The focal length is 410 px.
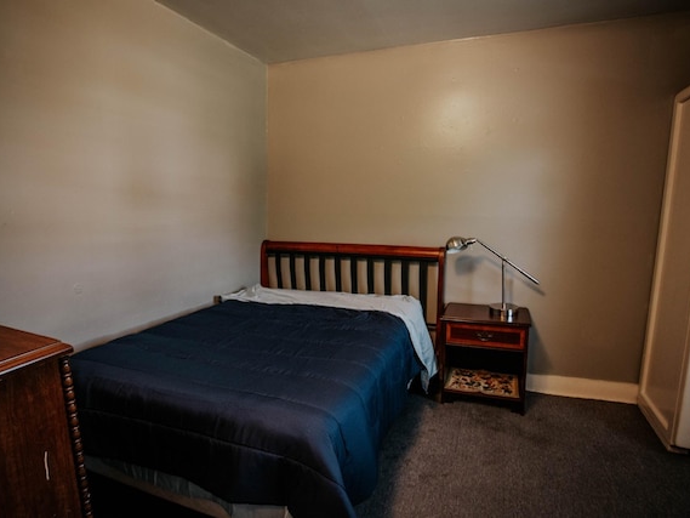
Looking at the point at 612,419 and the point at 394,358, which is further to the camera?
the point at 612,419

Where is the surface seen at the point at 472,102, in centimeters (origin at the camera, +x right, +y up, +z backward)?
(84, 104, -273)

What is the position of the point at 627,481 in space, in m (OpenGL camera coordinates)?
(1.29, -1.02, -1.89)

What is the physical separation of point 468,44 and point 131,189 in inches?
89.3

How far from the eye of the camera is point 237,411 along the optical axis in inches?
52.9

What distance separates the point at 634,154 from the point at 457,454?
203 centimetres

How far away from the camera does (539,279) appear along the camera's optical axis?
8.95 feet

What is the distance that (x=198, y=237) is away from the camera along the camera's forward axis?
103 inches

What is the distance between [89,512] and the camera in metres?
1.11

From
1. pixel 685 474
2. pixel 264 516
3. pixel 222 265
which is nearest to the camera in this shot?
pixel 264 516

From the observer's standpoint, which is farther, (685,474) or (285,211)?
(285,211)

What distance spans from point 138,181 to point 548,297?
2.61 m

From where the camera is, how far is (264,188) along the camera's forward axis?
327cm

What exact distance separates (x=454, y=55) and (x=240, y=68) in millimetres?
1478

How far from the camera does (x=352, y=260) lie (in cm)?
306

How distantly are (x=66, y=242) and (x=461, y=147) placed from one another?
2.36 meters

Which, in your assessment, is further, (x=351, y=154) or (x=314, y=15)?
(x=351, y=154)

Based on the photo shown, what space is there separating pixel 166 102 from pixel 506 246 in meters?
2.30

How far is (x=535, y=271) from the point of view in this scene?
8.94ft

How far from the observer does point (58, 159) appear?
1.78 m

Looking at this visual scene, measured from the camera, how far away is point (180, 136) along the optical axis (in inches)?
94.9

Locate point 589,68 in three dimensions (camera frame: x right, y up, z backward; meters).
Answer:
(1.48, 1.15, -2.51)

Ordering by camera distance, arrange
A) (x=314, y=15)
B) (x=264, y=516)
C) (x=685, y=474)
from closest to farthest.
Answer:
(x=264, y=516), (x=685, y=474), (x=314, y=15)
